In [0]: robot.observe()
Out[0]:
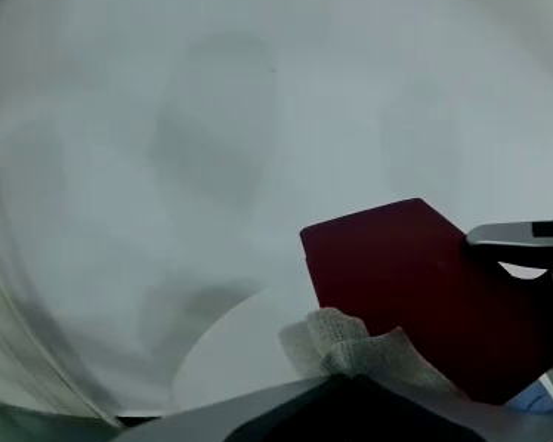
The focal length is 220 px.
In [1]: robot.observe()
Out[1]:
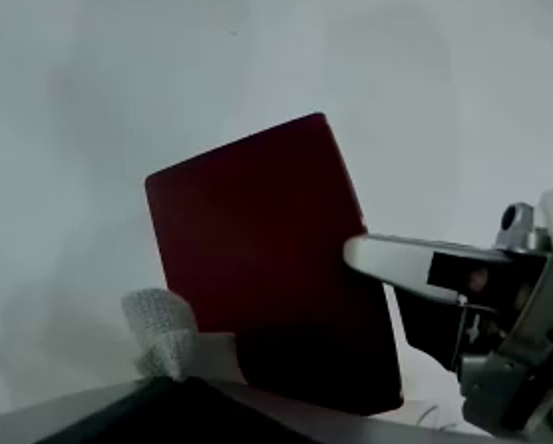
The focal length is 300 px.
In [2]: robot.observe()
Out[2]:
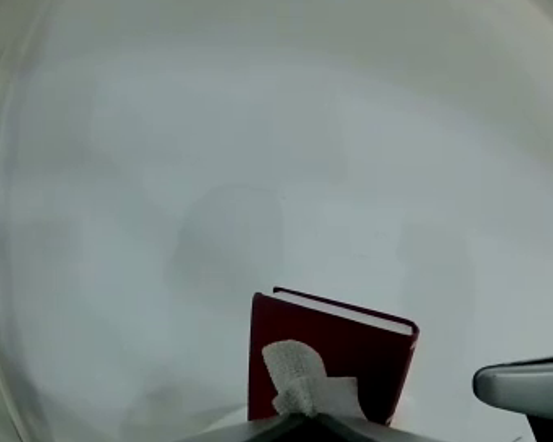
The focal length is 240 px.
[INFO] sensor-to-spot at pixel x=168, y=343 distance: 430 millimetres
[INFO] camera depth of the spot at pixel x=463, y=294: 464 millimetres
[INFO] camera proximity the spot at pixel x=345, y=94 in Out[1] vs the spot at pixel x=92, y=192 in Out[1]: the spot at pixel x=92, y=192 in Out[1]
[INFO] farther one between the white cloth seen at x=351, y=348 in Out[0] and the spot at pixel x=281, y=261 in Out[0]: the spot at pixel x=281, y=261 in Out[0]
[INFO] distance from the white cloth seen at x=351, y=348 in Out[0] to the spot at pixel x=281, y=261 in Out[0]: 371 millimetres
